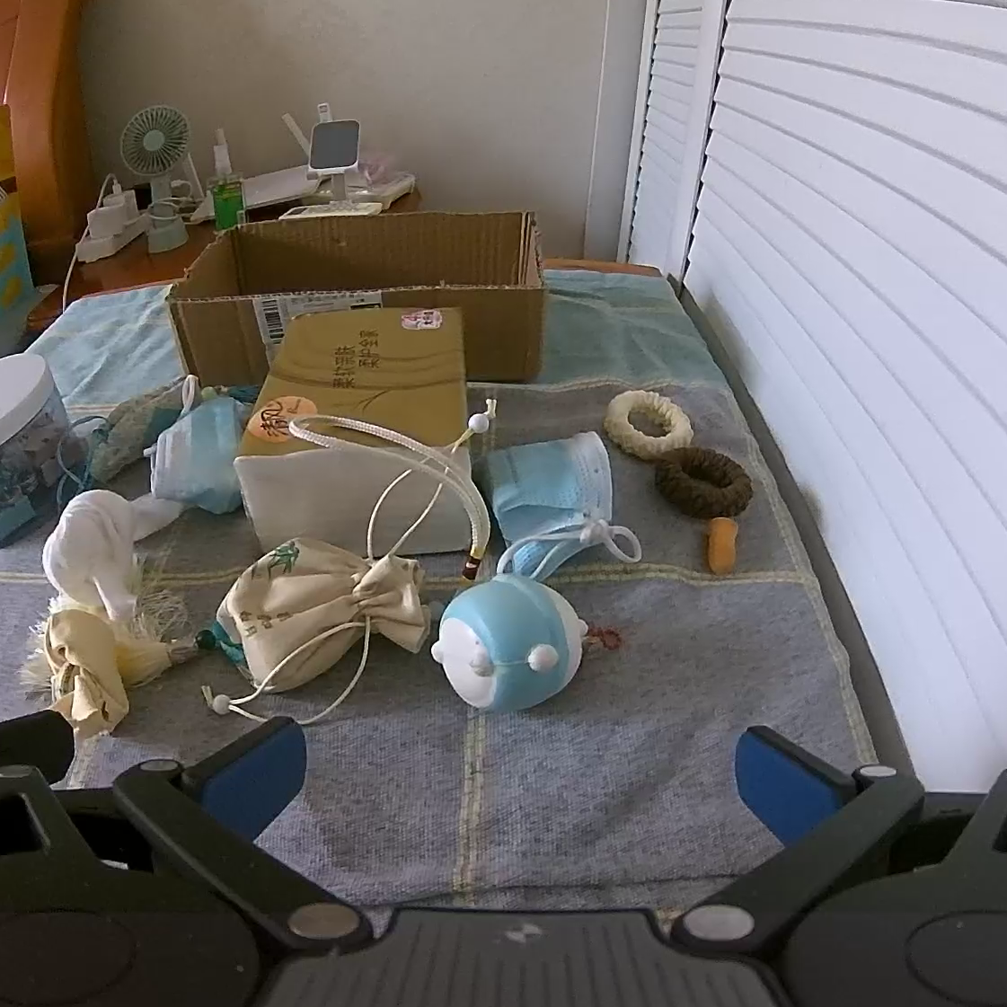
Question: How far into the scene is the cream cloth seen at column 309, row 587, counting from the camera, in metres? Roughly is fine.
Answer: 0.24 metres.

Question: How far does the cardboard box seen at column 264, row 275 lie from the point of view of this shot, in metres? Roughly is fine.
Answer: It's roughly 0.44 metres from the lens.

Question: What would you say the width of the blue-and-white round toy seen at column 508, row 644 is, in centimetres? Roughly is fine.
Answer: Maybe 5 centimetres.

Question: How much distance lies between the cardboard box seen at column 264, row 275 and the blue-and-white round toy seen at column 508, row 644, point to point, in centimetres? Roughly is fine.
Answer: ~39 centimetres

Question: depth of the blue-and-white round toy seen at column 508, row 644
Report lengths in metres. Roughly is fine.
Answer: 0.21 metres, roughly.

